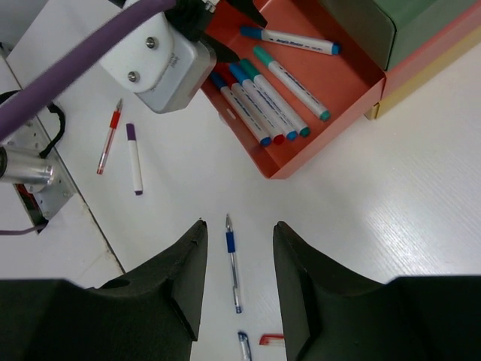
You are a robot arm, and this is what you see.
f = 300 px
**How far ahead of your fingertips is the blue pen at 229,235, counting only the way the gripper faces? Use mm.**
Estimated 141 millimetres.

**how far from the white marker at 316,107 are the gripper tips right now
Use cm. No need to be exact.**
Estimated at 21 centimetres.

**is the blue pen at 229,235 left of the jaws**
yes

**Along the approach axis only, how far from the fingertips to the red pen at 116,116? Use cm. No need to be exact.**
Estimated 34 centimetres.

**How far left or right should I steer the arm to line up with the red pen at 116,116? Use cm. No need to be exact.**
It's 22 centimetres to the left.

